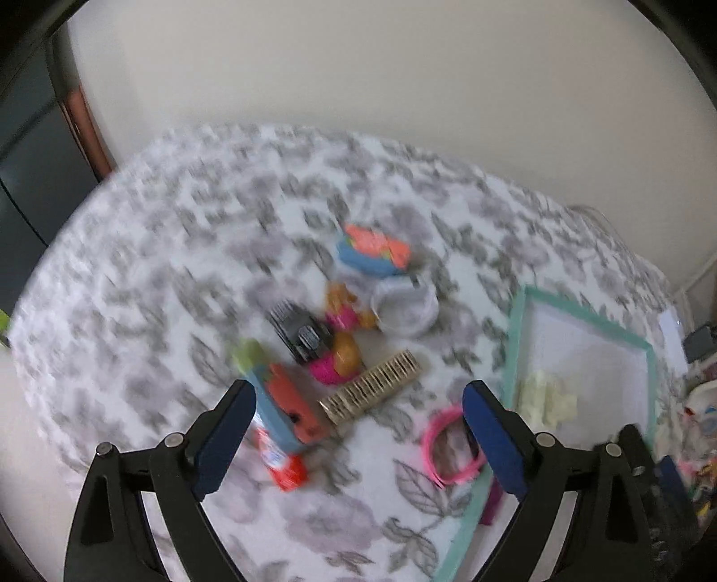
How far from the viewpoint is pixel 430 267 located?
0.891 ft

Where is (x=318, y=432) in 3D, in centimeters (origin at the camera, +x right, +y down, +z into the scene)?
(-2.8, 8.9, 17.9)

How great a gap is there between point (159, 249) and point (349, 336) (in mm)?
287

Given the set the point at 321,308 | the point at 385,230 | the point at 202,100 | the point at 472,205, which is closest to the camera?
the point at 321,308

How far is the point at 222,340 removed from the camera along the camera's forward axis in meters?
0.232

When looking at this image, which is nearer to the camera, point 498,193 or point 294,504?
point 294,504

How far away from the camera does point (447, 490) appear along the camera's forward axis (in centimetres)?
17.2

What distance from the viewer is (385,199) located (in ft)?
1.057

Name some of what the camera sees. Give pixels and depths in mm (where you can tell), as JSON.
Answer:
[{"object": "pink ring", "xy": [451, 448]}, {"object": "ribbed tan comb", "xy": [372, 392], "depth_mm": 199}, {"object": "clear ring", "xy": [406, 307]}, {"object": "black comb", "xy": [300, 334], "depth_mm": 191}]

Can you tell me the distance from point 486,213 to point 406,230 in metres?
0.121

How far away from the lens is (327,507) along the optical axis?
16.7 cm

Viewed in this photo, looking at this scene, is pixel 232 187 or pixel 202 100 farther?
pixel 202 100

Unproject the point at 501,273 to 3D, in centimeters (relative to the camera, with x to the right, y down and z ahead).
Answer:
(15.7, -3.7, 26.9)

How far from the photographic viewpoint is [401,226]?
0.299 meters

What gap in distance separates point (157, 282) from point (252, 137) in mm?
339

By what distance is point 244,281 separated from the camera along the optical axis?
0.865 feet

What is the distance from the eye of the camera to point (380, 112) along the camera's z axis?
0.386 meters

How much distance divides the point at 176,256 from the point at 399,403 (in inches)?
11.87
